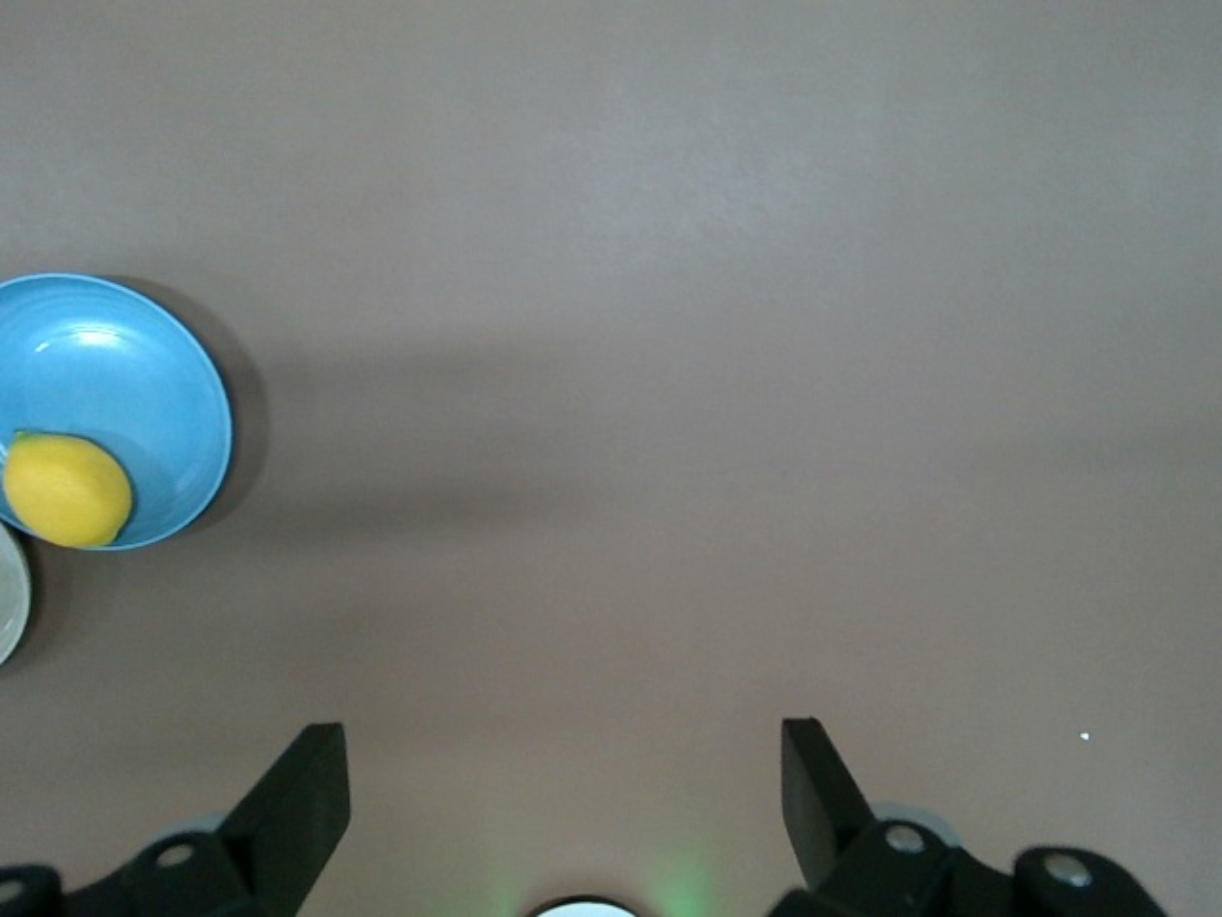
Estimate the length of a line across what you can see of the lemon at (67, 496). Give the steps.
True span ≈ 7.6 cm
Endpoints: (65, 547), (71, 436)
Span in the image = √((71 - 65)² + (547 - 436)²) = 111 px
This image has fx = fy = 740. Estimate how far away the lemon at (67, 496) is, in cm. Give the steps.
Depth = focal length · true span / span in the image = 740 · 7.6 / 111 = 50.7 cm
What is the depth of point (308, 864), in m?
0.13
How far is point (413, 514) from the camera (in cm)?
57.1
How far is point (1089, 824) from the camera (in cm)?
68.5
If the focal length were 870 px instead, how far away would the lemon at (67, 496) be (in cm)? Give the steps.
Depth = focal length · true span / span in the image = 870 · 7.6 / 111 = 59.6 cm
